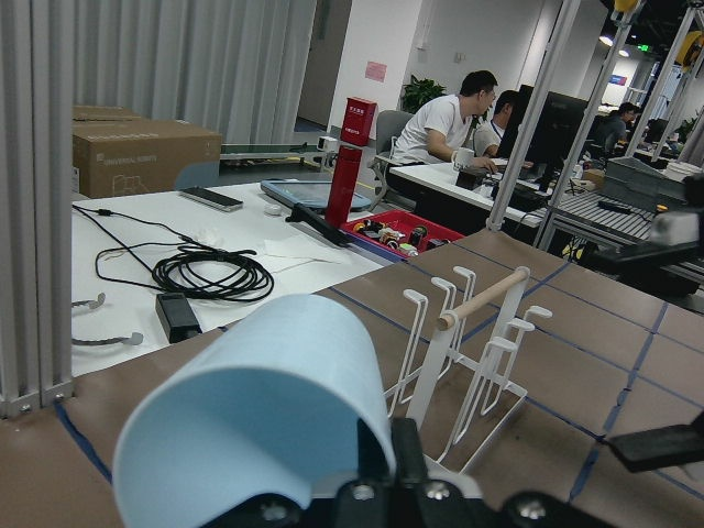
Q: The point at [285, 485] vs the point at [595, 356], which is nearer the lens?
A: the point at [285, 485]
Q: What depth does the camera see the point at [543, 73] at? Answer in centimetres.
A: approximately 120.2 cm
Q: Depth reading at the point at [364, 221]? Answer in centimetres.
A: approximately 137.2 cm
